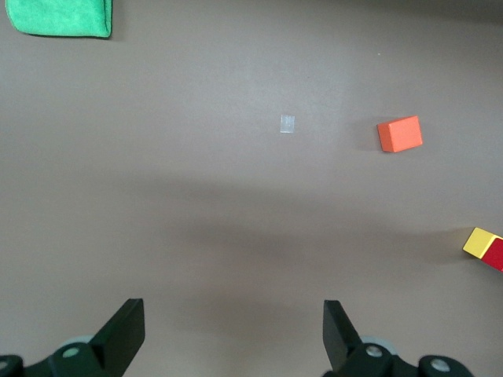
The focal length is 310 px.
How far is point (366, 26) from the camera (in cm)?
50.7
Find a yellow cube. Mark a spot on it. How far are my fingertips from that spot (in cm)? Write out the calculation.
Where the fingertips would meet: at (234, 307), depth: about 16.4 cm
Yellow cube: at (481, 239), depth: about 55.0 cm
Ahead = object depth - fingertip depth = 55.0 - 16.4 = 38.6 cm
Right of the fingertips: about 42.5 cm
Down from the fingertips: about 2.4 cm
Distance = sqrt(ahead^2 + right^2 + down^2) = sqrt(38.6^2 + 42.5^2 + 2.4^2) = 57.5 cm
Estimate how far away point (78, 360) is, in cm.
9.9
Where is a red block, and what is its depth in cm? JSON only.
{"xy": [491, 255], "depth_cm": 52.1}
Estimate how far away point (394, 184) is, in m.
0.56
